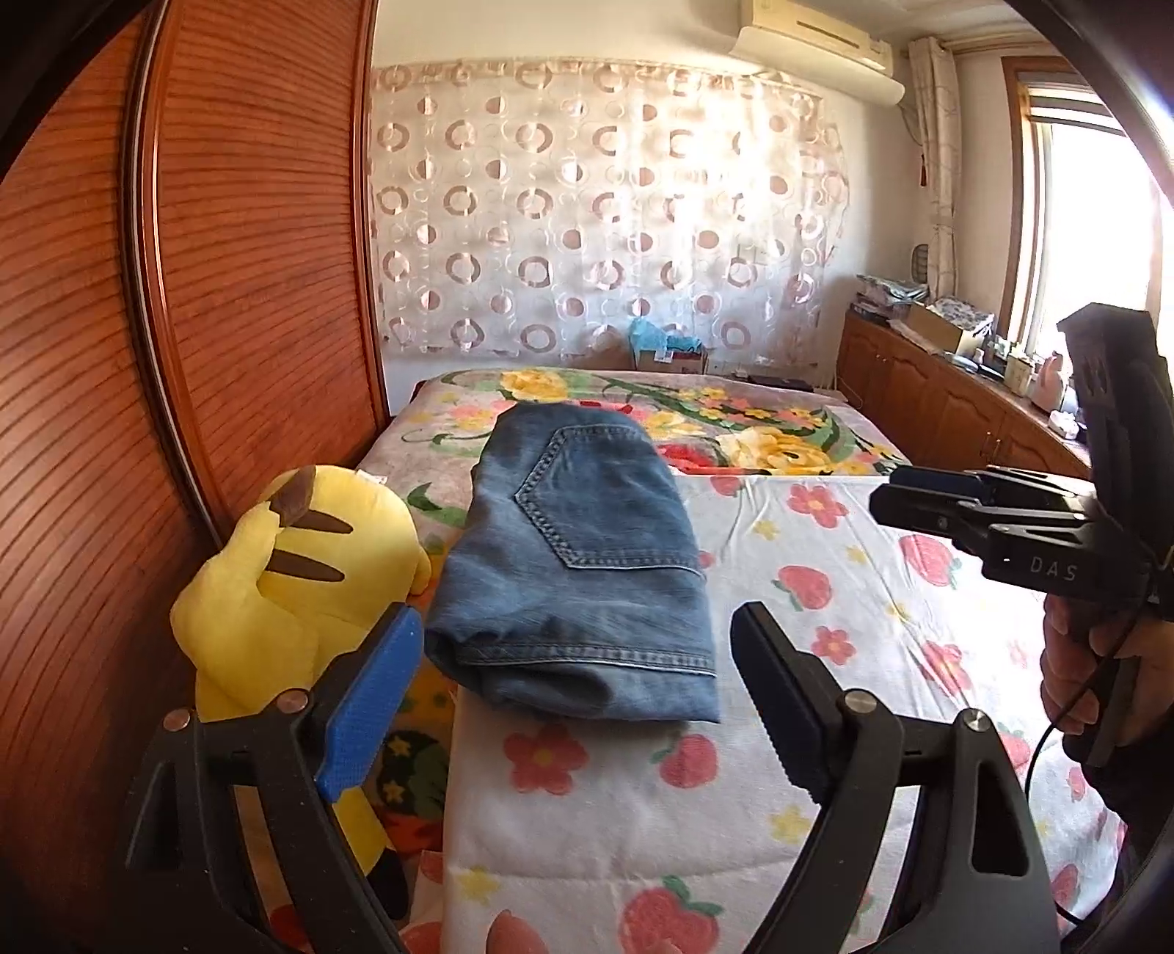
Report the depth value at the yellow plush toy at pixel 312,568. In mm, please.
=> ~416 mm.
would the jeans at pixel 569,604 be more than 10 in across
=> No.
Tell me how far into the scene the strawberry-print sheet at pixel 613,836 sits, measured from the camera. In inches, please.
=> ~6.8 in.
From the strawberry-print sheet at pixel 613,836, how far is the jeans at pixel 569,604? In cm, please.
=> ~12.3 cm.
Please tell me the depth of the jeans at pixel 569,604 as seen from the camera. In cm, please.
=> ~22.0 cm.
